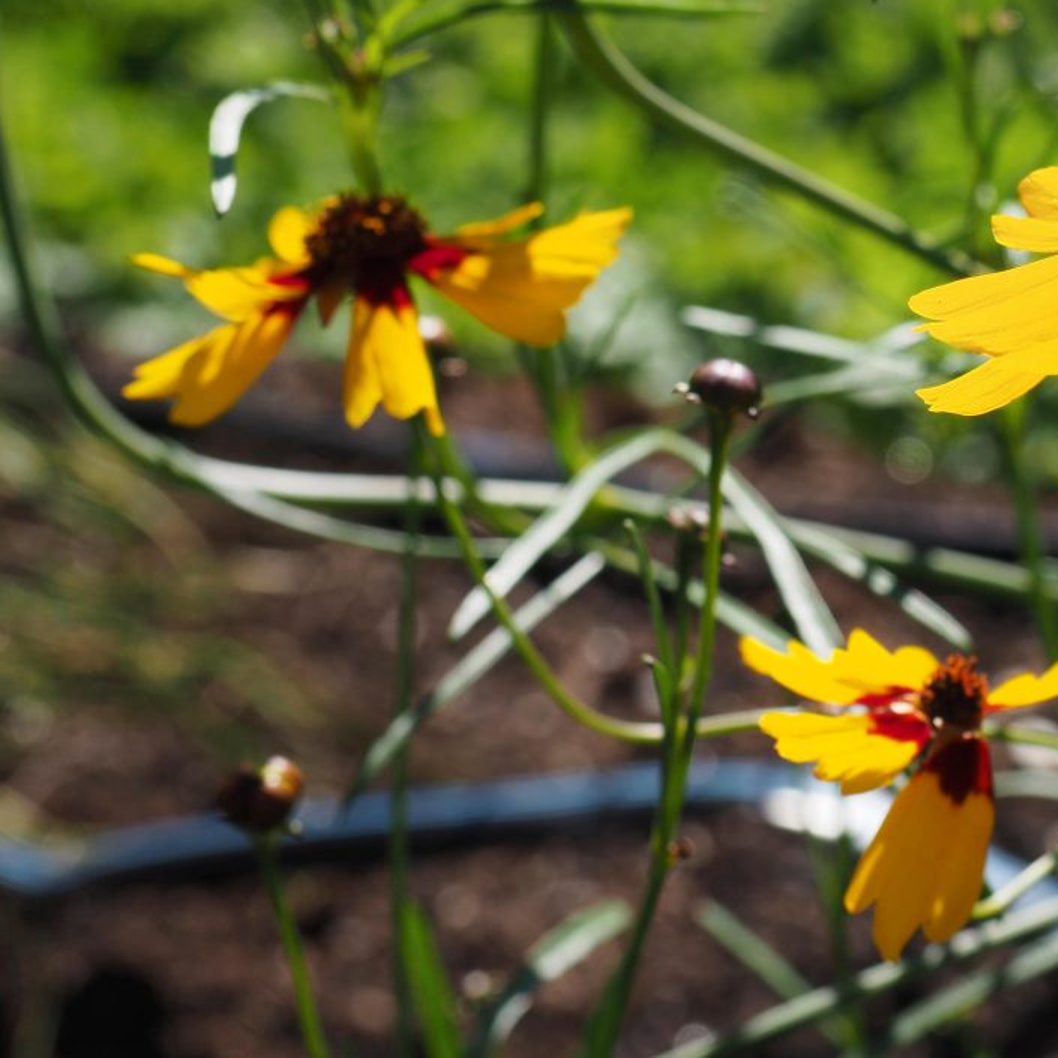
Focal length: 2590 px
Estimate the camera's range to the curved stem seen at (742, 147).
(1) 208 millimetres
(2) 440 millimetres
1
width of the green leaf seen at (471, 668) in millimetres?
2 millimetres
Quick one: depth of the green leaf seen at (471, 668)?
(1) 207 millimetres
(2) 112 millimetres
1
